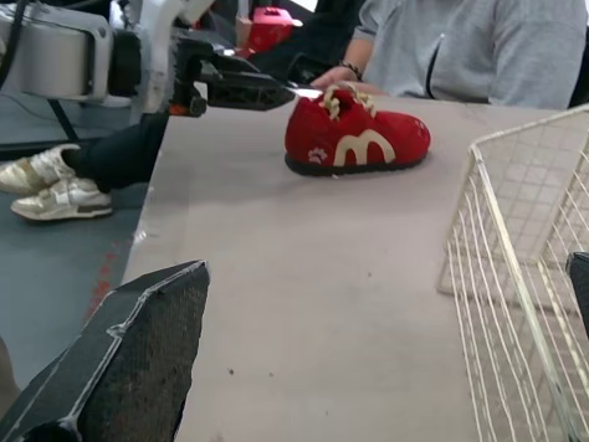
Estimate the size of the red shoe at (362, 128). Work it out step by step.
Actual span ≈ 13.1 cm
Endpoints: (285, 134), (424, 125)
Span in pixels = √((424 − 285)² + (134 − 125)²) = 139 px
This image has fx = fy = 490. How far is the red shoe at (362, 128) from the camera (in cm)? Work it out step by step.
Depth = focal length × actual span / span in pixels = 490 × 13.1 / 139 = 46.2 cm
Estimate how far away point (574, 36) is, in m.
0.736
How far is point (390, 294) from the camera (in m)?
0.309
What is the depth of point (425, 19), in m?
0.879
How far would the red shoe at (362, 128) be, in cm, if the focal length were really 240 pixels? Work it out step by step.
Depth = focal length × actual span / span in pixels = 240 × 13.1 / 139 = 22.6 cm
